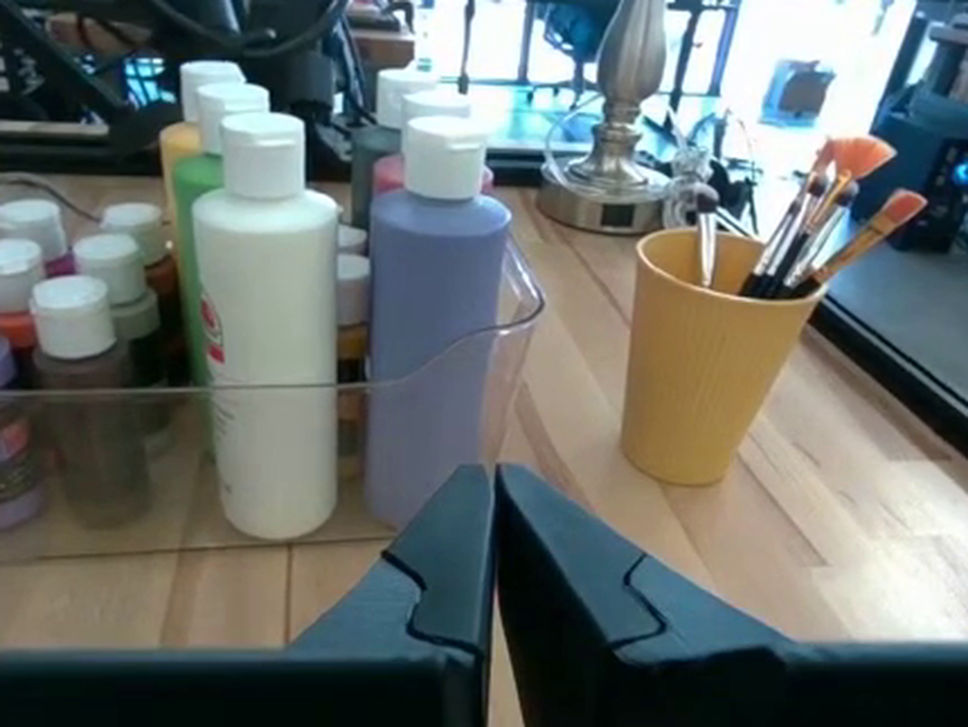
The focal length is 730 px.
Query: Which direction should a lid resting on the lilac bottle located at column 437, row 226 be shifted in the image to cover the white bottle located at column 264, row 221 instead, left or right?
Result: Left.
Query: Which side of the white bottle located at column 264, row 221 needs a block so the lilac bottle located at column 437, row 226 can't slide sideways into it, right or left, from the camera's view?
Result: Right.
